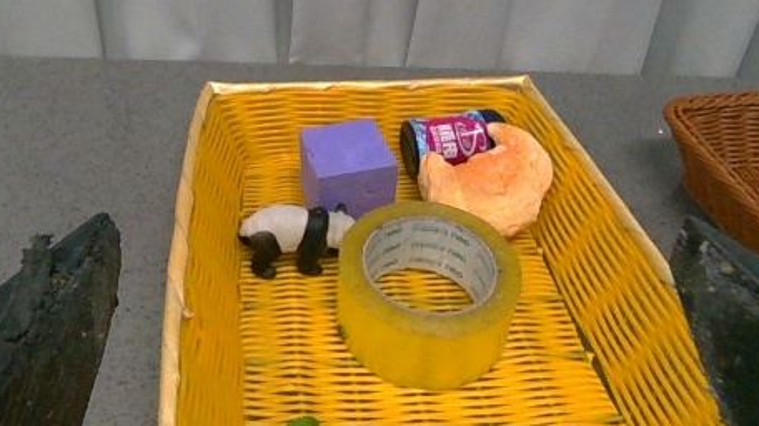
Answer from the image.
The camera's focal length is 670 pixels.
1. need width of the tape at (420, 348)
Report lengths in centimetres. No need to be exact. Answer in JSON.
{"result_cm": 10}
